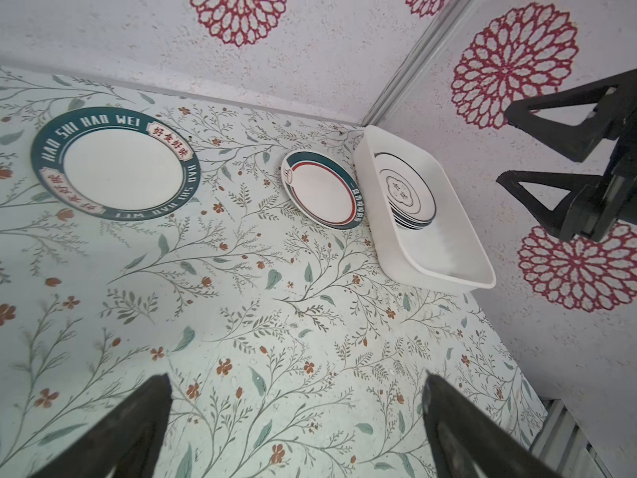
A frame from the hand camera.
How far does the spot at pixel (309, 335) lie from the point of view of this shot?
35.4 cm or so.
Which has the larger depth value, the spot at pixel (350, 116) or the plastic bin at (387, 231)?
the spot at pixel (350, 116)
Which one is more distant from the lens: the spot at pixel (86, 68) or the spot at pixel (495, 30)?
It would be the spot at pixel (495, 30).
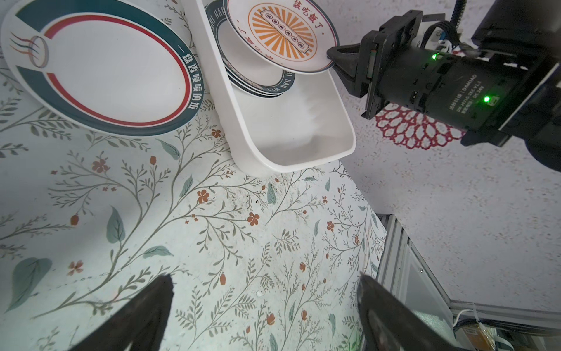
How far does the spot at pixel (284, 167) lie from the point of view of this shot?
23.7 cm or so.
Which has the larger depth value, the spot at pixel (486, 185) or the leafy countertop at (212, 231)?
the spot at pixel (486, 185)
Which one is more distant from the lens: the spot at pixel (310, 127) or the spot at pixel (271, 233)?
It would be the spot at pixel (310, 127).
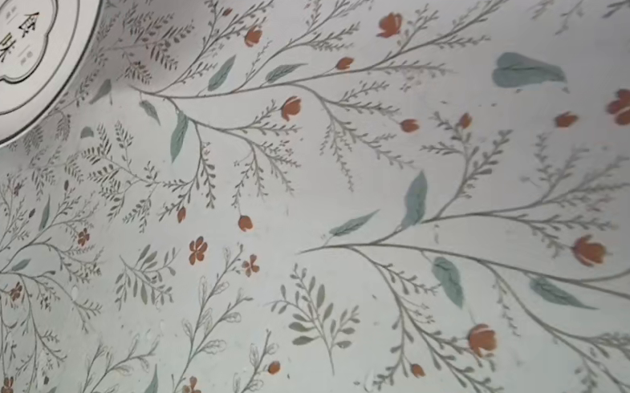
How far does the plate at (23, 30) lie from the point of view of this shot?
35.1 cm or so.
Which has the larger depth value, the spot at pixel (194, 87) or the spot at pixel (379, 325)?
the spot at pixel (194, 87)
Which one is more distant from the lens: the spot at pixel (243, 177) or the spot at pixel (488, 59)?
It would be the spot at pixel (243, 177).
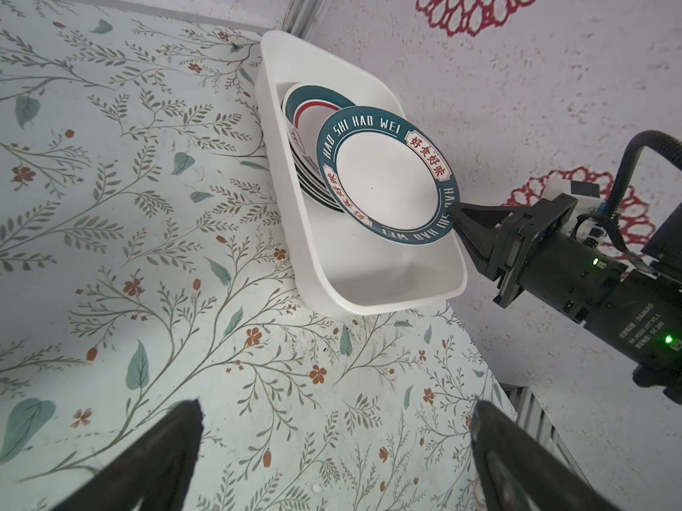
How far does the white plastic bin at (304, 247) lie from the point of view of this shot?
27.2 cm or so.
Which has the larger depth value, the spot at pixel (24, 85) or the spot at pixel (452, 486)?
the spot at pixel (452, 486)
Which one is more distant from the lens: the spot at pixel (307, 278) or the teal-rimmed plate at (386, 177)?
It would be the teal-rimmed plate at (386, 177).
